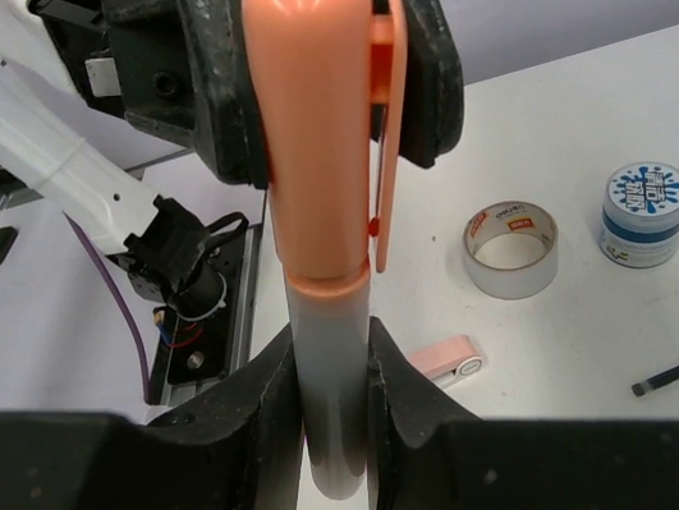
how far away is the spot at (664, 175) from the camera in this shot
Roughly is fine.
Approximately 403 mm
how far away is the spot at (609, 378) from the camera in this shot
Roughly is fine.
Approximately 389 mm
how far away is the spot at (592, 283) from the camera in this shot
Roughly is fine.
Approximately 443 mm
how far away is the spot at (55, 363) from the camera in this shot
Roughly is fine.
Approximately 625 mm
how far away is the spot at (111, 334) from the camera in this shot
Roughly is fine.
Approximately 621 mm
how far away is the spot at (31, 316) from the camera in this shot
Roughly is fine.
Approximately 698 mm
